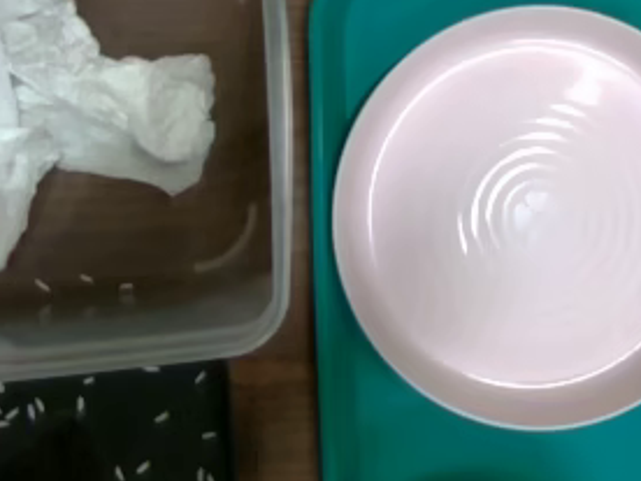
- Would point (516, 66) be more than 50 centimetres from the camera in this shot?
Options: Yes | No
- No
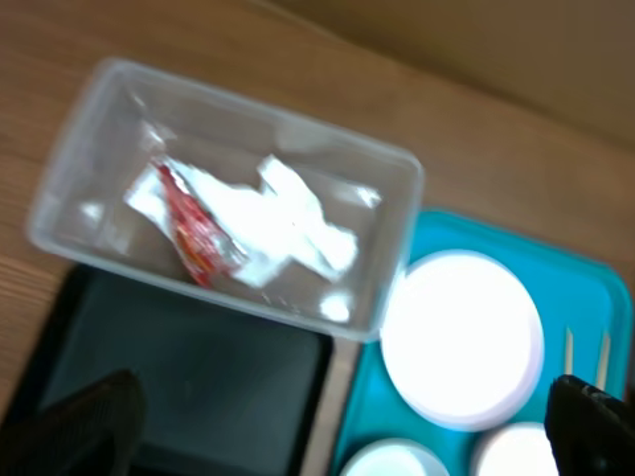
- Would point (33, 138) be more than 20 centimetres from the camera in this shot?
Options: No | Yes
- Yes
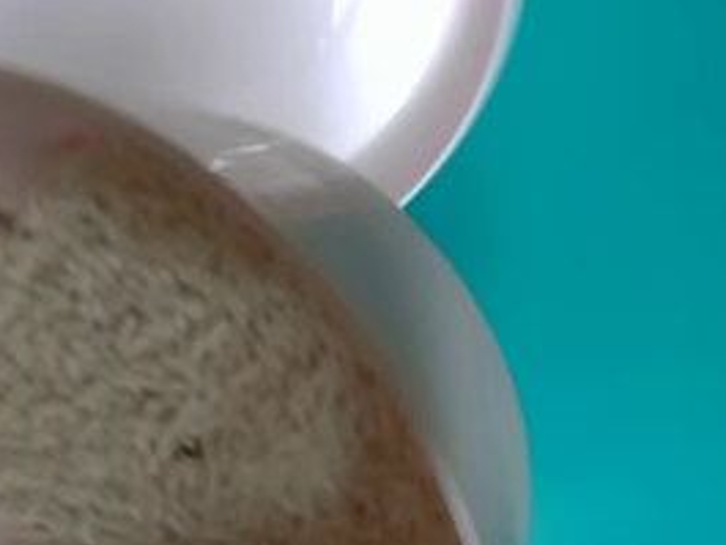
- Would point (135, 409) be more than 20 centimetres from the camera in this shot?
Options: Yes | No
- No
